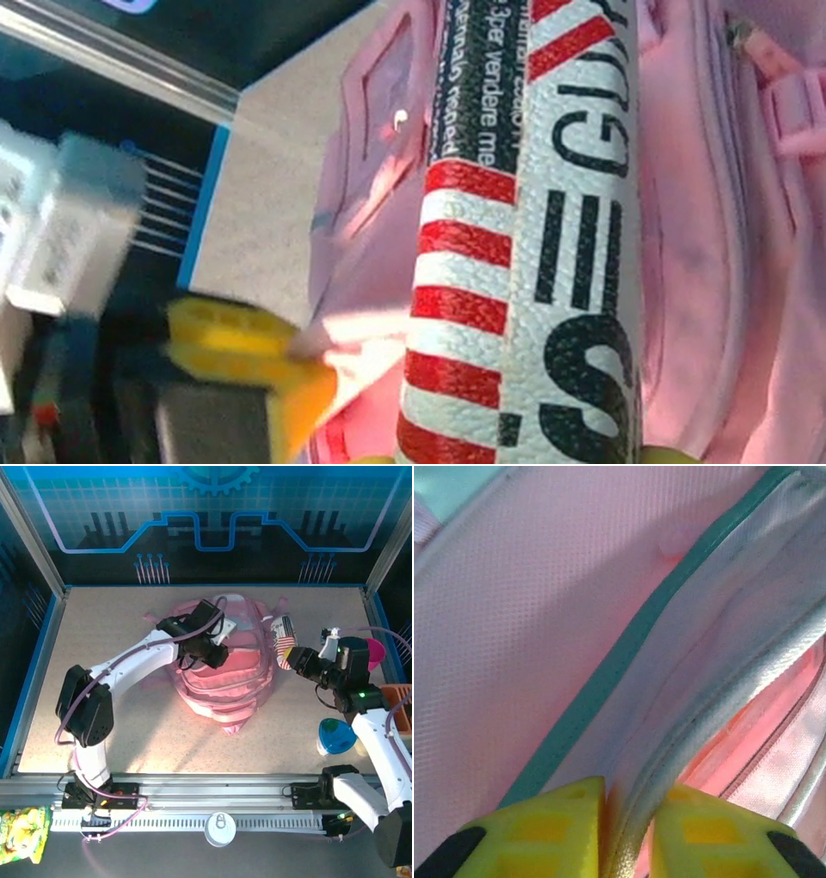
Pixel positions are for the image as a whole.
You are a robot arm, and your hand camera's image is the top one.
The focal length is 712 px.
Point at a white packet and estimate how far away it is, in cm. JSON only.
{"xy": [531, 207], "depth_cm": 7.9}
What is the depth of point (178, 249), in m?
0.876
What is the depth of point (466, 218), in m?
0.079
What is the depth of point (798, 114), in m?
0.242
